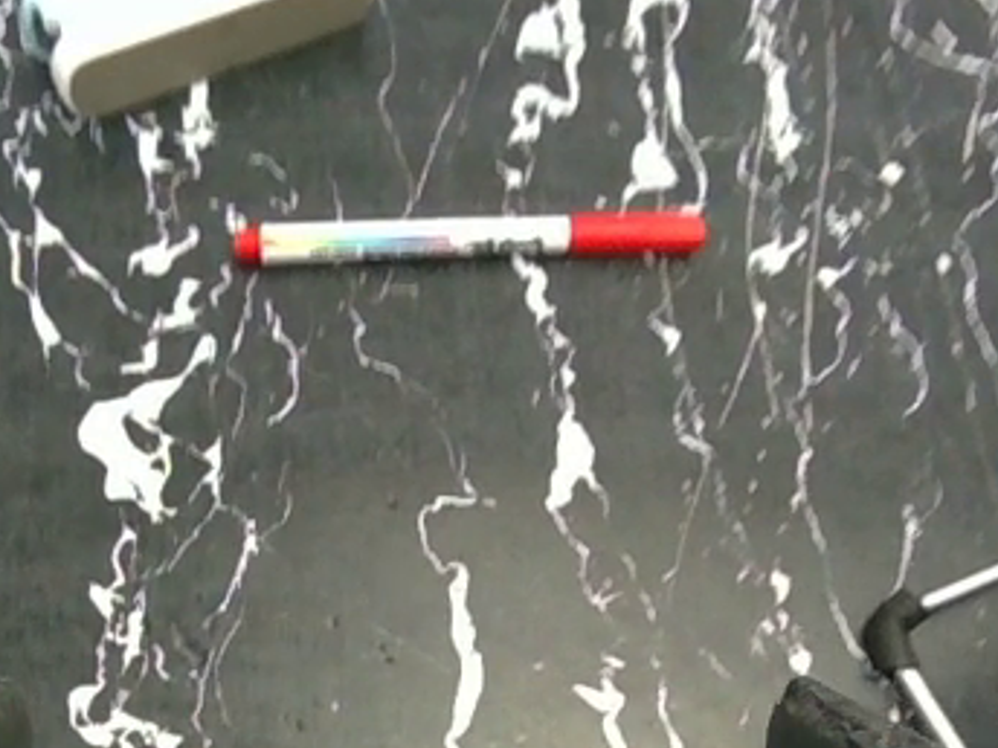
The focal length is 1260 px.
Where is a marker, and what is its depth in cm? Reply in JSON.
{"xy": [587, 236], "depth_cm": 37.9}
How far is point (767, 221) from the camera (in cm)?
39.6
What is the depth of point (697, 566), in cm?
35.3
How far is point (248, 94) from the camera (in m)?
0.397
